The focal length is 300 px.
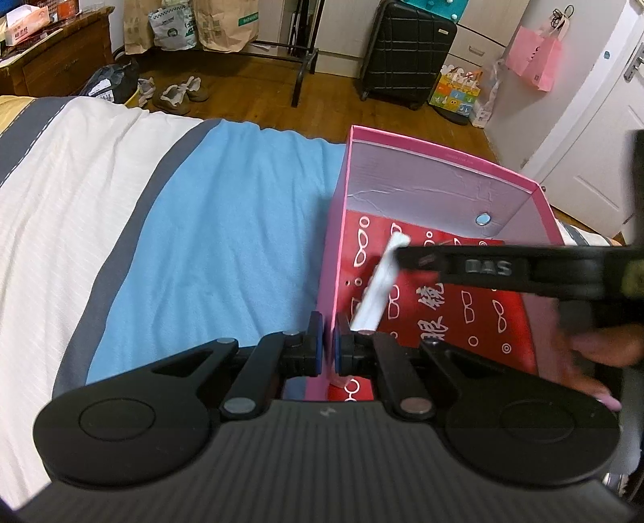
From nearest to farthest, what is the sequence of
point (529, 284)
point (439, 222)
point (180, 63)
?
point (529, 284) < point (439, 222) < point (180, 63)

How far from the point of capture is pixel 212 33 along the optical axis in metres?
0.962

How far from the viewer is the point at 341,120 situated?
1.193 meters

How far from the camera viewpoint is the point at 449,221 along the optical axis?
0.301 metres

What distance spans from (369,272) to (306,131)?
0.967 meters

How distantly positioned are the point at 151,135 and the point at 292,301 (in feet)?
0.988

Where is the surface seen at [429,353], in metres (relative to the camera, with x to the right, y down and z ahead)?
(0.031, 0.031, 0.082)

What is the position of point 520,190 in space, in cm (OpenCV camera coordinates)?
(19.5, -5.9, 25.1)

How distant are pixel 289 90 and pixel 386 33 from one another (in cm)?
51.6

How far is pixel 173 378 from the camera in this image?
6.7 cm

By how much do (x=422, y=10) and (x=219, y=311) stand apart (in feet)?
4.537

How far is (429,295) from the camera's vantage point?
9.97 inches

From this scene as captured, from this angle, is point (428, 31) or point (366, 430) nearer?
point (366, 430)

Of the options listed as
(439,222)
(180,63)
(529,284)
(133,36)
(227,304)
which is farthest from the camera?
(180,63)

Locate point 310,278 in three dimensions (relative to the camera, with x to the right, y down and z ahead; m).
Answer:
(-0.013, 0.025, 0.272)

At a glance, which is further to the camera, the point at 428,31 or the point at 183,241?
the point at 428,31

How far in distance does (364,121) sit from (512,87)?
857mm

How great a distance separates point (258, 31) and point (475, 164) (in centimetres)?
141.8

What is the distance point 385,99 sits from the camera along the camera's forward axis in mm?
1366

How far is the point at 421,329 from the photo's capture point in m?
0.233

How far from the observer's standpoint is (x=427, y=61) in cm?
113.5

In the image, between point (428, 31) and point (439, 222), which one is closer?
point (439, 222)

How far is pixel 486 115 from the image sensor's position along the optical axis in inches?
55.44
